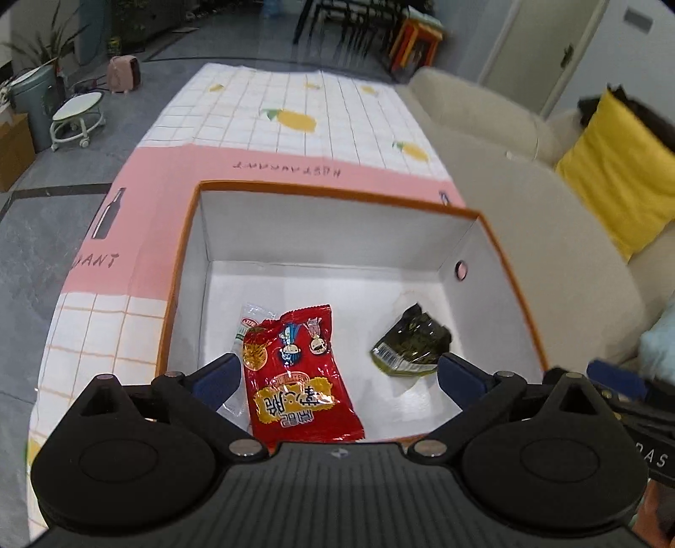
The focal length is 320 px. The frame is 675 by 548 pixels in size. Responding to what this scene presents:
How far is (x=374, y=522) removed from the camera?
41mm

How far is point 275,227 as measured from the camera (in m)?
0.306

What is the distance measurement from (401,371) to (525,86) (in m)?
2.854

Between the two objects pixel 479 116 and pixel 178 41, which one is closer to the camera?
pixel 479 116

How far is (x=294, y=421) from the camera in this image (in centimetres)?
22.8

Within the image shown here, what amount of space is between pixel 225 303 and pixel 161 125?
1.384 feet

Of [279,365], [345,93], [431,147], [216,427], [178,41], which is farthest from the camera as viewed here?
[178,41]

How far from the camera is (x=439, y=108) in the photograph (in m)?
0.801

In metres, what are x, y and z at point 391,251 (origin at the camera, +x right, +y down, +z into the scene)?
(0.058, -0.037, 0.360)

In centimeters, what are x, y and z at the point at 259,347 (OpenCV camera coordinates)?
(-6.9, 5.4, 25.6)

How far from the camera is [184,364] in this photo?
0.210m

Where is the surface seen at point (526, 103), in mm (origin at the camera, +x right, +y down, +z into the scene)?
(1637, -1585, 2095)

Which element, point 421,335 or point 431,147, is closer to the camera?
point 421,335

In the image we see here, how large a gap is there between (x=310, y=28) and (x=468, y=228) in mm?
3917

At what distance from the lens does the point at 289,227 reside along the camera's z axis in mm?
309

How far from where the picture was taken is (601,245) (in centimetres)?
64.6

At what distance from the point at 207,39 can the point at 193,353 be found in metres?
3.265

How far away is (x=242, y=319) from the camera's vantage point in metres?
0.306

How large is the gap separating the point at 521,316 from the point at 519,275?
259 millimetres

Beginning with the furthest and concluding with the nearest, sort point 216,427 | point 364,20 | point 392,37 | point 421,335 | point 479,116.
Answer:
point 364,20, point 392,37, point 479,116, point 421,335, point 216,427

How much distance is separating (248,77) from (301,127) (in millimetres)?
308

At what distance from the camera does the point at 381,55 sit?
2639 millimetres
